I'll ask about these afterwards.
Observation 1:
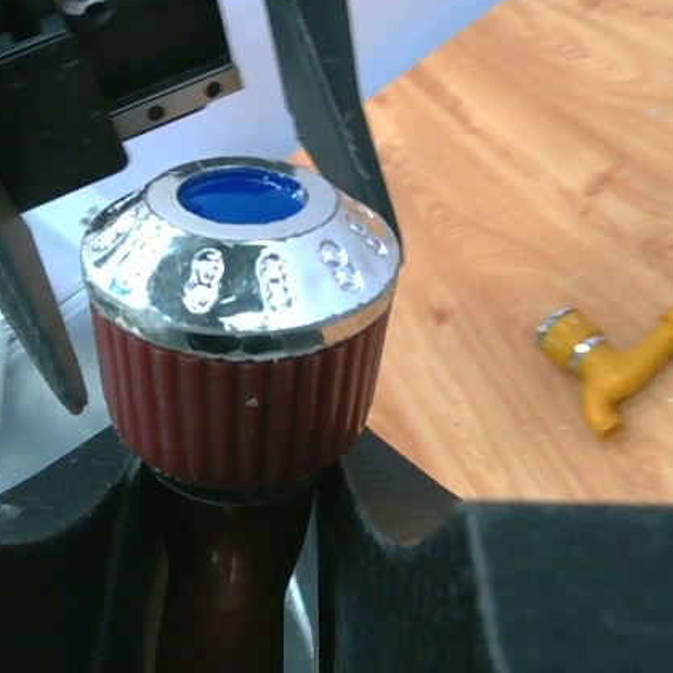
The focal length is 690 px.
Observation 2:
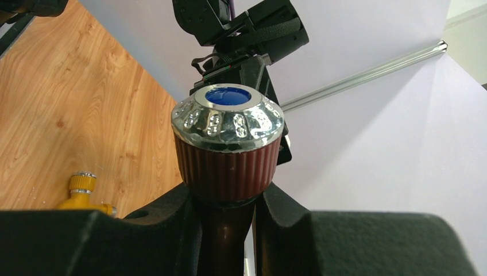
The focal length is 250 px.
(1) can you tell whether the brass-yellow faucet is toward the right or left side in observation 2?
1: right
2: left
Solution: 2: left
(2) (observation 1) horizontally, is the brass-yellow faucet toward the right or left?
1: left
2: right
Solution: 2: right
